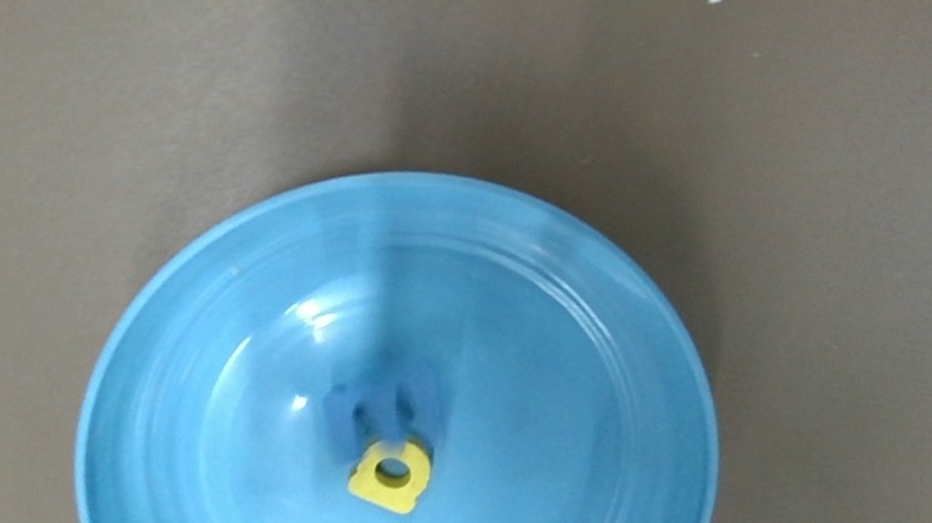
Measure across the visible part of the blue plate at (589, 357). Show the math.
Physical size ≈ 19.4 cm
Opposite edges: (76, 452), (718, 452)
Size in the image = 718 - 76 = 642 px
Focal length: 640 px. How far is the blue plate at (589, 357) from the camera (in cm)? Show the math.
Depth = focal length · physical size / size in the image = 640 · 19.4 / 642 = 19.3 cm
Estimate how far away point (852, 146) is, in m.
0.197
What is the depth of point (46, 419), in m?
0.211
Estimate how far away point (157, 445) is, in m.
0.202
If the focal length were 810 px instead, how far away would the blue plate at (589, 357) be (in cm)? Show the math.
Depth = focal length · physical size / size in the image = 810 · 19.4 / 642 = 24.5 cm
